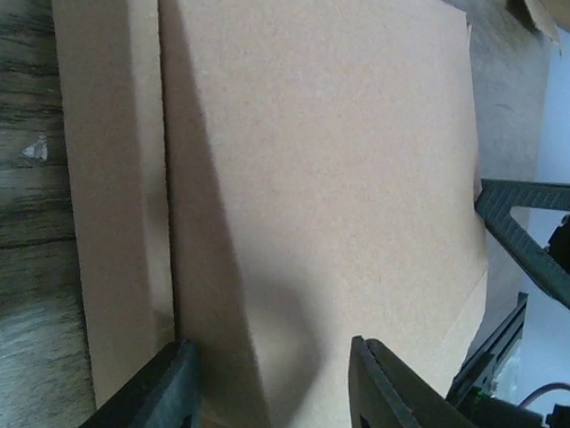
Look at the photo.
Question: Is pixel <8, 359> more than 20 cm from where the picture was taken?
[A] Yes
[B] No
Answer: [B] No

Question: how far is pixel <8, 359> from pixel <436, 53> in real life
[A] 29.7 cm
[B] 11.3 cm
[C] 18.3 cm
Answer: [C] 18.3 cm

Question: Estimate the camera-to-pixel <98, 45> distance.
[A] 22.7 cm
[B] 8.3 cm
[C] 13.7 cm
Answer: [B] 8.3 cm

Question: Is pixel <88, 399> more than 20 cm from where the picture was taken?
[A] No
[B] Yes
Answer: [A] No

